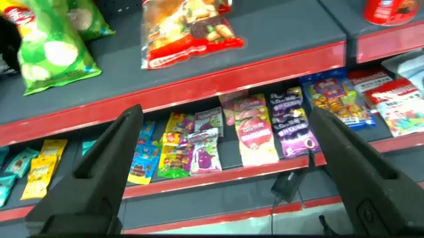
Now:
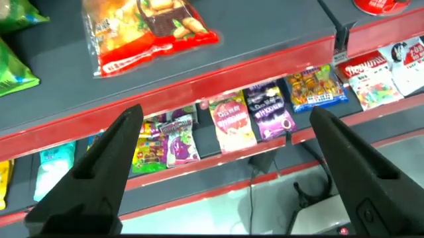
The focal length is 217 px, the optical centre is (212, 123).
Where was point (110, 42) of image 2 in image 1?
[158, 42]
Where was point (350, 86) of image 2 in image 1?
[378, 113]
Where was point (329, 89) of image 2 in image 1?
[355, 113]
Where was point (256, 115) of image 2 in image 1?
[280, 133]
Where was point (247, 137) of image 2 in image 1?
[269, 152]
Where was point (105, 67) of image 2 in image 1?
[151, 62]
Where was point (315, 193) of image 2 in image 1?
[345, 232]
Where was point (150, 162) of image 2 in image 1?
[175, 168]
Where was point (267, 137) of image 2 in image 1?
[289, 154]
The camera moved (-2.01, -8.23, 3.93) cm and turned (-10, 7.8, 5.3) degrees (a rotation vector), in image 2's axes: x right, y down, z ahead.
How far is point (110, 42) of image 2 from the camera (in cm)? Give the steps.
Same point in image 1: (158, 42)
Lens distortion: small
Corrected for the turn = (158, 42) rotated by (10, -7.8, -5.3) degrees = (109, -2)
Disparity in y = -2 - 42 = -44 px
Pixels from centre = -2 - 123 = -125 px
Depth = (focal length × move down - pixels from centre × move ahead) / disparity = (217 × (-8.23) - (-125) × 3.93) / (-44) = (-1785.91 - (-491.25)) / (-44) = -1294.66 / (-44) = 29.4 cm
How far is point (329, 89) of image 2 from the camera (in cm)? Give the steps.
Same point in image 1: (355, 113)
Lens distortion: small
Corrected for the turn = (355, 113) rotated by (10, -7.8, -5.3) degrees = (316, 65)
Disparity in y = 65 - 89 = -24 px
Pixels from centre = 65 - 123 = -58 px
Depth = (focal length × move down - pixels from centre × move ahead) / disparity = (217 × (-8.23) - (-58) × 3.93) / (-24) = (-1785.91 - (-227.94)) / (-24) = -1557.97 / (-24) = 64.9 cm
